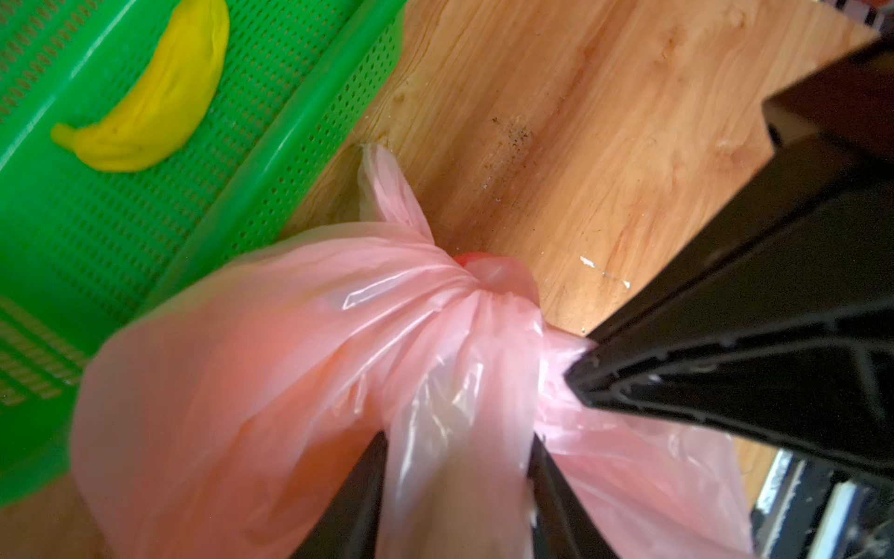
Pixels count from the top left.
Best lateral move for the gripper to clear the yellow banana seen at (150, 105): right.
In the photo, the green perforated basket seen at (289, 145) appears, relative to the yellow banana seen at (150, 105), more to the right.
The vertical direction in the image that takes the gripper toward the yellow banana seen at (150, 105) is up.
